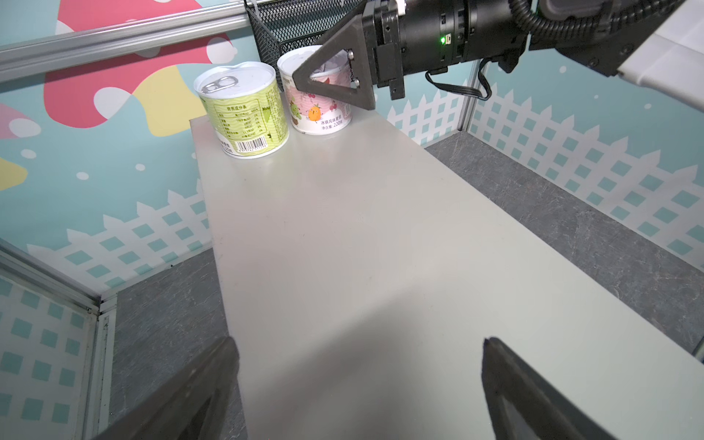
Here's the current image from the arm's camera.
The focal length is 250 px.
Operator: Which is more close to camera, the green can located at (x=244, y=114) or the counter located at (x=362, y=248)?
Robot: counter
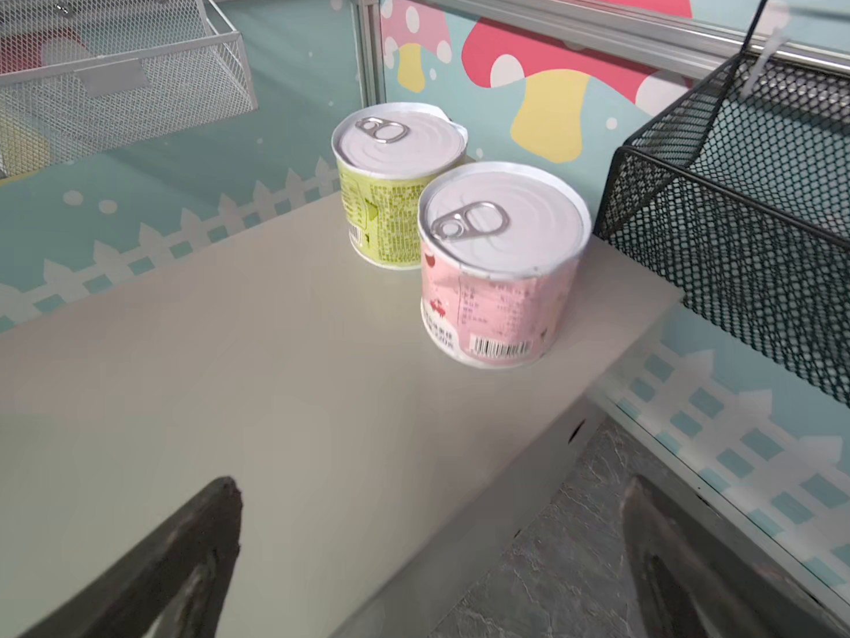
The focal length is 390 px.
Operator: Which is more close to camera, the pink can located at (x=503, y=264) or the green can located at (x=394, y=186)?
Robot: pink can
